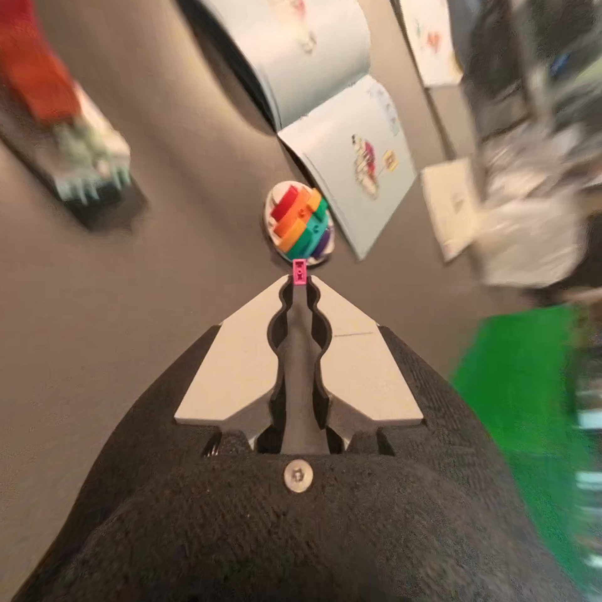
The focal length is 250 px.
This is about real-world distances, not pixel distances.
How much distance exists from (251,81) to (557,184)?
531 mm

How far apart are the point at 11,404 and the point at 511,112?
16.532ft

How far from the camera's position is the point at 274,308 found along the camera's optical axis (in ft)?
0.345

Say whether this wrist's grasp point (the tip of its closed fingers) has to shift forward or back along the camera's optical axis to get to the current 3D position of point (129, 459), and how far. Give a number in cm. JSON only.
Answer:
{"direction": "back", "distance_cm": 9.7}

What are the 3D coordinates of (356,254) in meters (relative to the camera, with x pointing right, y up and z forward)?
(0.051, 0.043, 0.231)

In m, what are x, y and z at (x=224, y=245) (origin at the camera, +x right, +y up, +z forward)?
(-0.047, 0.034, 0.155)

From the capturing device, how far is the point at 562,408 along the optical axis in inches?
8.77

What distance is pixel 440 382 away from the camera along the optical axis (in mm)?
74

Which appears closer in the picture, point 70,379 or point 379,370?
point 379,370

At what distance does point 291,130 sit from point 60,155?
0.151 metres

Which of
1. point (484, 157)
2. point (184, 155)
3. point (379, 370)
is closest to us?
point (379, 370)

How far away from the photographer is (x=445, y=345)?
1.076 feet

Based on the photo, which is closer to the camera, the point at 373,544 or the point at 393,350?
the point at 373,544

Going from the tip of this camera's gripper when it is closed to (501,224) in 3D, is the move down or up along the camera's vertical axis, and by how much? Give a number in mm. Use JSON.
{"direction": "up", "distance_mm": 99}

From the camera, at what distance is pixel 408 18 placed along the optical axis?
0.341 m

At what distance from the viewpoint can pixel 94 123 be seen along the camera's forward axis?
0.341 feet

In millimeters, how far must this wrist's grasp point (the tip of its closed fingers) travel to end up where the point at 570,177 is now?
4344

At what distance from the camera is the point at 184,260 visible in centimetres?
14.0

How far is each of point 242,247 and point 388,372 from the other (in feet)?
0.395

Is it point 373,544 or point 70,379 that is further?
point 70,379

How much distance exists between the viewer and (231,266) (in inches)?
6.15

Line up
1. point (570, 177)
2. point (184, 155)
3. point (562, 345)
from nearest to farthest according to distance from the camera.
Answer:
point (184, 155) < point (562, 345) < point (570, 177)

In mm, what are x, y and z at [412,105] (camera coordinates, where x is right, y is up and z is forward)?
(145, 255, 330)

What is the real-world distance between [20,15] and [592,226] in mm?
2161

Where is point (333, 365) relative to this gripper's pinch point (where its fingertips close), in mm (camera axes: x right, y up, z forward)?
(11, -34, -73)

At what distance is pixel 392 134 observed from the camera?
0.278 meters

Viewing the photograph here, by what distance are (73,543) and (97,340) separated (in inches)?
3.50
